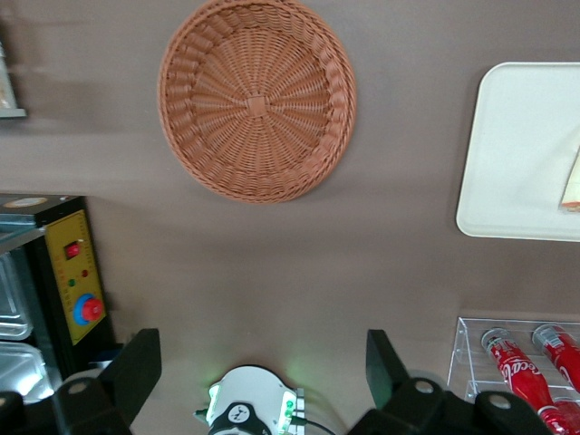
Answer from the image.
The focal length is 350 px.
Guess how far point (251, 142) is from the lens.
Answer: About 57.2 cm
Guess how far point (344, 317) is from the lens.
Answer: About 67.1 cm
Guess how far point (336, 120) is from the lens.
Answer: About 52.3 cm
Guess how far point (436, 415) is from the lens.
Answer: About 9.3 cm
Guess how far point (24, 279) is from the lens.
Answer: About 55.7 cm
